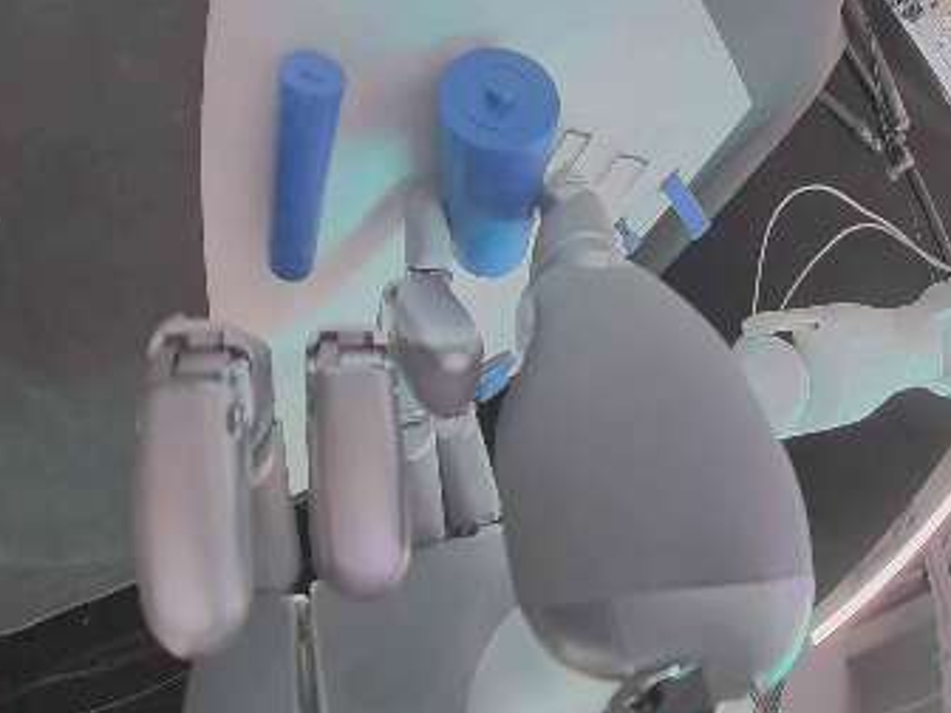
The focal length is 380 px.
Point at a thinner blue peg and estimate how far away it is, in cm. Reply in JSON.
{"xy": [307, 157], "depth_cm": 7.3}
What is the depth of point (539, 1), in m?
0.098
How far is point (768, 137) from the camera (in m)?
0.461
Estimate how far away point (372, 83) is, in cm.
8.8
